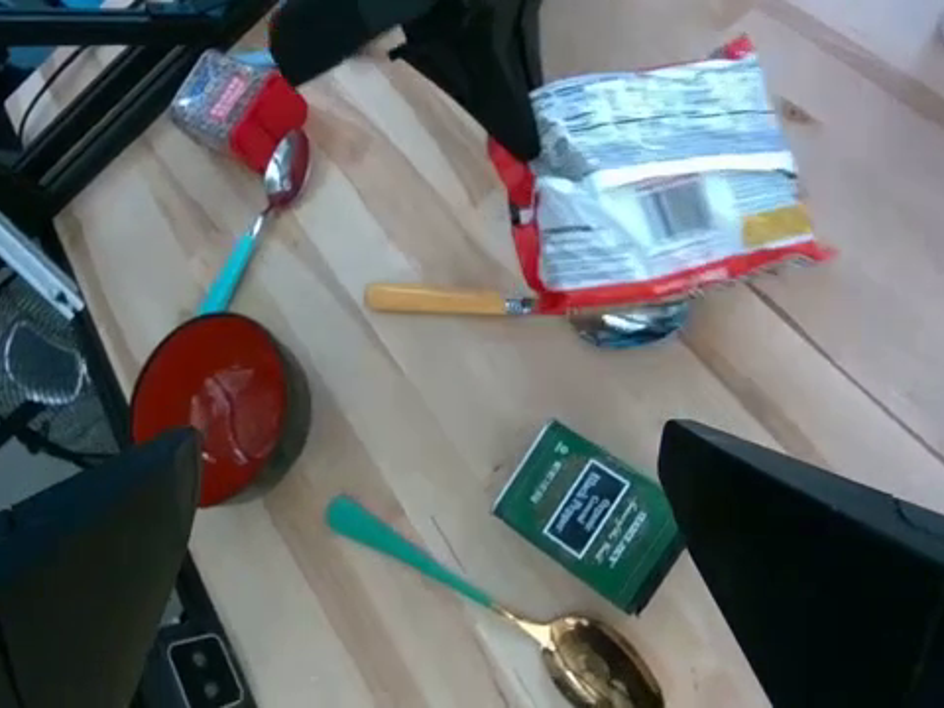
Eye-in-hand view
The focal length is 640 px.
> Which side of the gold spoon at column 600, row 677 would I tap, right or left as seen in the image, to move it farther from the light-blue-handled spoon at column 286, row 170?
left
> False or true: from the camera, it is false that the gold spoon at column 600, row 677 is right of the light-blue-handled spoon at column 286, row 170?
false
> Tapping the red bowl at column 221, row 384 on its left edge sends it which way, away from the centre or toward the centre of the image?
toward the centre
